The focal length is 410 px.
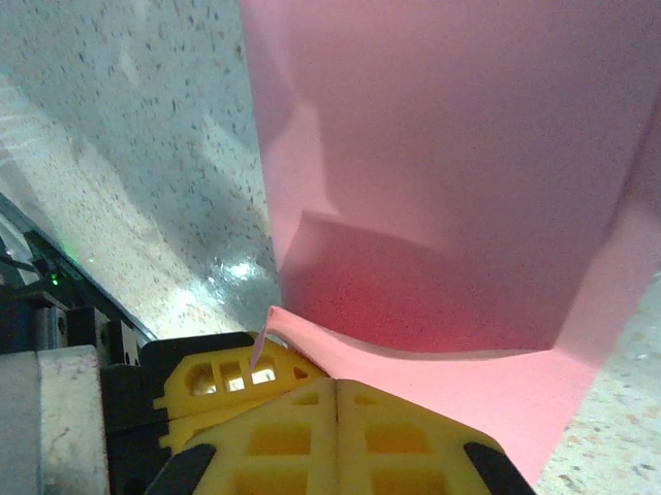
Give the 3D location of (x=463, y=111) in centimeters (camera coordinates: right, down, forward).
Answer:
(2.8, -2.9, 8.5)

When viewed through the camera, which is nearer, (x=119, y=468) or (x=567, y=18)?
(x=567, y=18)

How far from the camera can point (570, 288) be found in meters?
0.086

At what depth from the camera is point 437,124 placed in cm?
8.9

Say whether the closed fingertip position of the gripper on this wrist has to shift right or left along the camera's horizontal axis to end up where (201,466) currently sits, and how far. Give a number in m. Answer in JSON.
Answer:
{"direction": "left", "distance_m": 0.020}

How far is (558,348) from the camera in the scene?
0.307 ft

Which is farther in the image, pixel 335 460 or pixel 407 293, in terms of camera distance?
pixel 407 293

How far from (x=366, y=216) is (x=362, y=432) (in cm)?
6.2

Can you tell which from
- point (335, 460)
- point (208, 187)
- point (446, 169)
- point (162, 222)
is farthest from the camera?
point (162, 222)

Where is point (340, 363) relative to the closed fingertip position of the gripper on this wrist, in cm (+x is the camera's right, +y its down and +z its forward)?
(0.2, 0.6, 5.5)

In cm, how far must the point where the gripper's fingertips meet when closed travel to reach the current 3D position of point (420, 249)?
4.4

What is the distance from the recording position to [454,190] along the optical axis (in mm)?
93

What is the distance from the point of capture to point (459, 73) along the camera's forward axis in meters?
0.082

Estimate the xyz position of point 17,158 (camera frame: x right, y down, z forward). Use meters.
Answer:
(-0.271, -0.081, 0.344)

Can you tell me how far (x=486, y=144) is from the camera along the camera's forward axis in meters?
0.084

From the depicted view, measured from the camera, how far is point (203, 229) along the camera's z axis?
181 millimetres

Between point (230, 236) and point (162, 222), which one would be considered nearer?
point (230, 236)

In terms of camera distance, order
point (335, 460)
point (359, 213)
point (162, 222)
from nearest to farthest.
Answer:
point (335, 460) < point (359, 213) < point (162, 222)

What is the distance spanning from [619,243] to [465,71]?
4.5 cm

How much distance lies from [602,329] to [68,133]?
0.913ft

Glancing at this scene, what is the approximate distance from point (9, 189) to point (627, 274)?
1.740ft

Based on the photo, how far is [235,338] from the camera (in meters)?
0.149

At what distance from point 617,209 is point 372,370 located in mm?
91

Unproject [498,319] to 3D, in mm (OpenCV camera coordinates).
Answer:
(42, 17, 101)

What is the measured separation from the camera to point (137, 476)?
0.384 feet

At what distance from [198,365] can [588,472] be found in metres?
0.118

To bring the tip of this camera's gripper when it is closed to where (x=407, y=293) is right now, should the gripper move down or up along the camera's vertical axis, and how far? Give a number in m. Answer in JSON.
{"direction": "up", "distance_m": 0.023}
